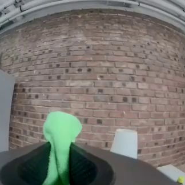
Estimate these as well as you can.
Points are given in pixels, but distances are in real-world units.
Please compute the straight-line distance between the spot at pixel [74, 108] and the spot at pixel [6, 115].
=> 61.7 cm
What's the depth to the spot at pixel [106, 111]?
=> 68.5 cm
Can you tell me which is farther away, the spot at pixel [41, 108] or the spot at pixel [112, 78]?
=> the spot at pixel [112, 78]
